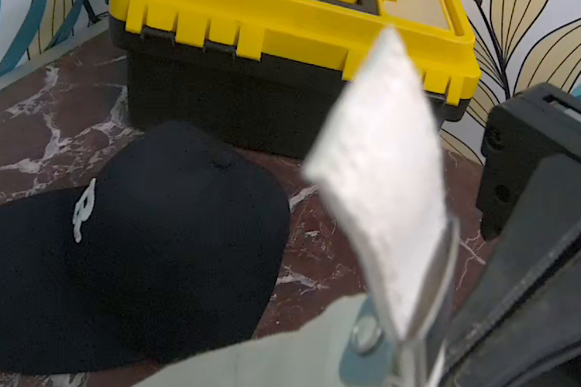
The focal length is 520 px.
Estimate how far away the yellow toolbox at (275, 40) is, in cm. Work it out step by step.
True size ≈ 34.8 cm
Edge pixels: (109, 7), (477, 81)
Apparent size = sqrt((477 - 109)^2 + (81 - 7)^2) = 375 px
Depth = focal length * true size / apparent size = 520 * 34.8 / 375 = 48.3 cm
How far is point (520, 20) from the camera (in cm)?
63.5
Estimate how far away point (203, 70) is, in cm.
50.7
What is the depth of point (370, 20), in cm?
48.7
